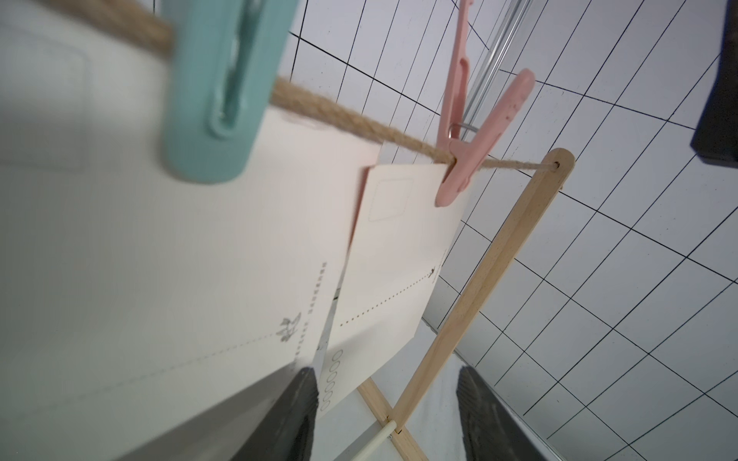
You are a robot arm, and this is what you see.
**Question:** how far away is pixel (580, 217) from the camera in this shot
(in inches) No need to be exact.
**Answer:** Around 20 in

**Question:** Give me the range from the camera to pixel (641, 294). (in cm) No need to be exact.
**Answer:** Around 46 cm

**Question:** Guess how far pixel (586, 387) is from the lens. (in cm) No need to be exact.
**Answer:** Around 52 cm

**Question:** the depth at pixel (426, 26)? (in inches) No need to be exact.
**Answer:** Around 17 in

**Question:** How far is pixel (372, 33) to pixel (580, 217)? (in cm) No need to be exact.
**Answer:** Around 49 cm

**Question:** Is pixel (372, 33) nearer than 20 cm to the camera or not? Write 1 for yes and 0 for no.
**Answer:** 0

